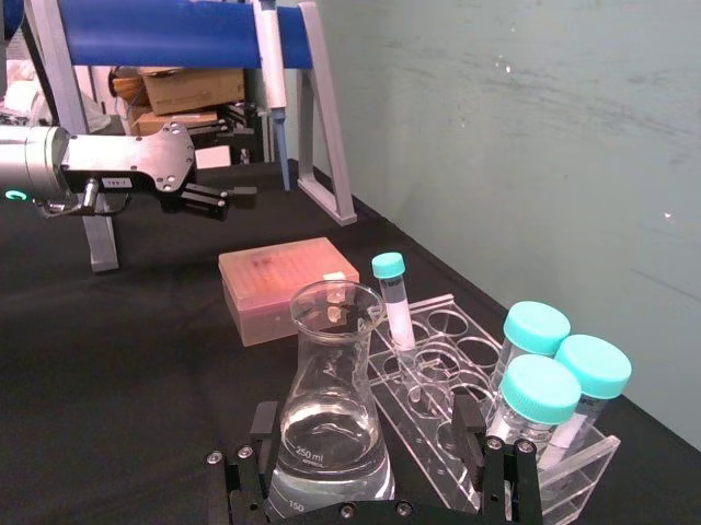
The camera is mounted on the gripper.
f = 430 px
> Is the blue pipette stand at (x=187, y=33) nearer than 40 inches to the camera or not?
Yes.
> Which is farther from the spot the photo was taken from, pixel (x=467, y=289) or pixel (x=576, y=454)?
Pixel (x=467, y=289).
> Looking at this photo, what's the depth of pixel (x=370, y=303)?
8.2 inches.
> Depth reading at pixel (x=540, y=41)?
25.2 inches.
> For pixel (x=548, y=354) and pixel (x=597, y=505), which is farther from the camera?
Pixel (x=597, y=505).
